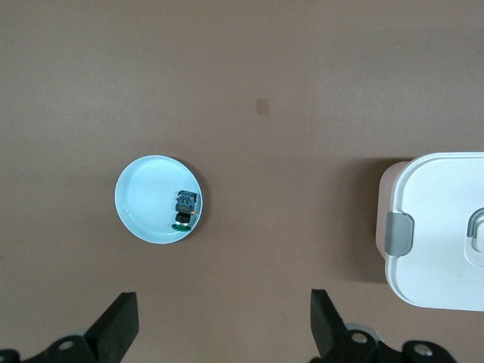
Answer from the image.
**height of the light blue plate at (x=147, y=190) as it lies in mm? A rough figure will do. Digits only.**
16

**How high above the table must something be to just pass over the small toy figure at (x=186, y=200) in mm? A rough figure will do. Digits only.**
30

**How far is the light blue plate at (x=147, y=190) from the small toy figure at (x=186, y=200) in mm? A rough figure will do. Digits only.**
92

